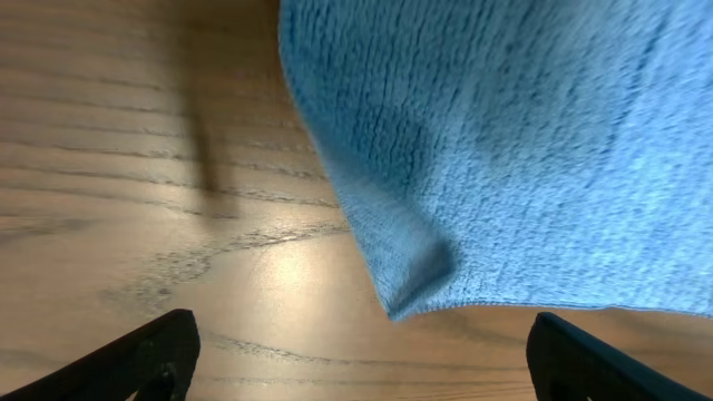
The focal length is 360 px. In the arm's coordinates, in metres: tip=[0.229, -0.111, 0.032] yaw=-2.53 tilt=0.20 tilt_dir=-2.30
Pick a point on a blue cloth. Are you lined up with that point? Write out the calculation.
Blue cloth: at (508, 116)
Where the gripper would land: (333, 244)
Gap right in the picture ≈ 0.060 m
Gap up in the picture ≈ 0.047 m
Picture right, in the arm's axes = (cos(yaw), sin(yaw)) = (cos(-2.53), sin(-2.53)) = (-0.819, -0.574)
Picture up, in the arm's axes = (-sin(yaw), cos(yaw)) = (0.574, -0.819)
Move = gap right × picture right + gap up × picture up = 0.060 × (-0.819, -0.574) + 0.047 × (0.574, -0.819) = (-0.022, -0.073) m
New position = tip + move = (0.229, -0.111) + (-0.022, -0.073) = (0.207, -0.184) m
Length of the move = √((-0.022)² + (-0.073)²) = 0.076 m
Lined up (within 0.02 m)? 0.076 ≥ 0.02, so no
